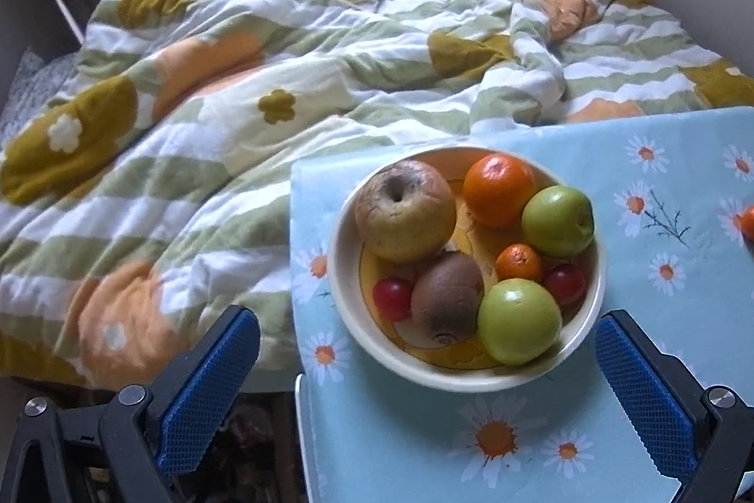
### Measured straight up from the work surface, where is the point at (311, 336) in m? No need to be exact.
Relative to the work surface, the height of the point at (311, 336) is 0.00 m.

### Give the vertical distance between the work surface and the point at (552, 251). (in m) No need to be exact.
The point at (552, 251) is 0.04 m above the work surface.

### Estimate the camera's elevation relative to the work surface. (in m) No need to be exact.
The lens's height over the work surface is 0.28 m.

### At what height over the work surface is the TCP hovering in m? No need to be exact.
The tool tip's height over the work surface is 0.15 m.

